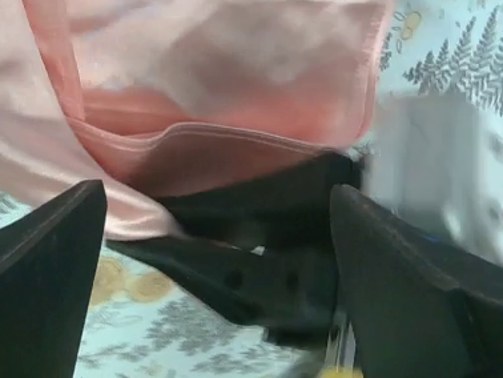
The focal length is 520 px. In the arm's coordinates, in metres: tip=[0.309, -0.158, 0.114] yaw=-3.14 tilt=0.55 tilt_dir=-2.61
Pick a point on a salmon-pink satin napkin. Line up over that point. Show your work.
Salmon-pink satin napkin: at (139, 0)
Spot straight below the gripper: (112, 59)
Gap right in the image ≈ 0.014 m
Gap up in the image ≈ 0.023 m
Image right, in the arm's axes = (cos(yaw), sin(yaw)) = (cos(-3.14), sin(-3.14)) = (-1.000, -0.002)
Image up, in the arm's axes = (-sin(yaw), cos(yaw)) = (0.002, -1.000)
Move = gap right × image right + gap up × image up = 0.014 × (-1.000, -0.002) + 0.023 × (0.002, -1.000) = (-0.014, -0.023) m
Goal = tip + move = (0.309, -0.158) + (-0.014, -0.023) = (0.295, -0.181) m
Distance to move = √((-0.014)² + (-0.023)²) = 0.027 m
Already lined up (within 0.02 m)? 0.027 ≥ 0.02, so no
